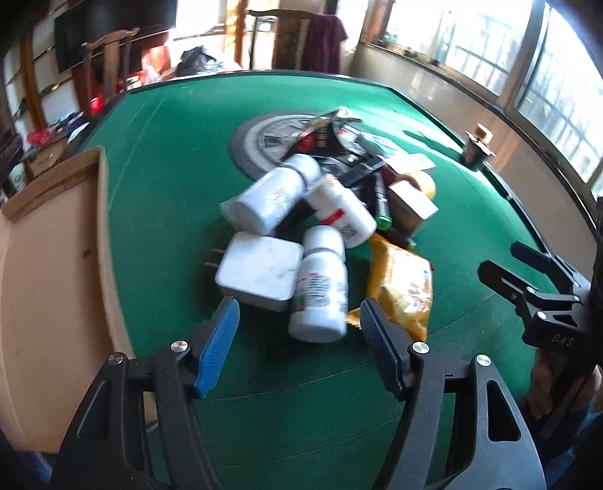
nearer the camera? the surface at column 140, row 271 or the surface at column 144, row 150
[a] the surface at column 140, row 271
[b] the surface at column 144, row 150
[a] the surface at column 140, row 271
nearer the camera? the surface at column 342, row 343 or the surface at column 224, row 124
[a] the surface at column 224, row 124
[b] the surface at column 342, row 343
[b] the surface at column 342, row 343
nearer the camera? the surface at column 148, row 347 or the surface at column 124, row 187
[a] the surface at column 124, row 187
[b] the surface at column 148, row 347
[b] the surface at column 148, row 347
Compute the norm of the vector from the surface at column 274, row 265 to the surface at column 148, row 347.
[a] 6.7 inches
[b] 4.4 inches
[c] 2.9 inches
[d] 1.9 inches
[b] 4.4 inches
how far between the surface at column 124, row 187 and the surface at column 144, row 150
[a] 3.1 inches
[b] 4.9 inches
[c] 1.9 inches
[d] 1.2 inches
[a] 3.1 inches
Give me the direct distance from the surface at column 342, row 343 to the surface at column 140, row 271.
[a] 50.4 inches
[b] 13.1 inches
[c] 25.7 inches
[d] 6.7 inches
[d] 6.7 inches
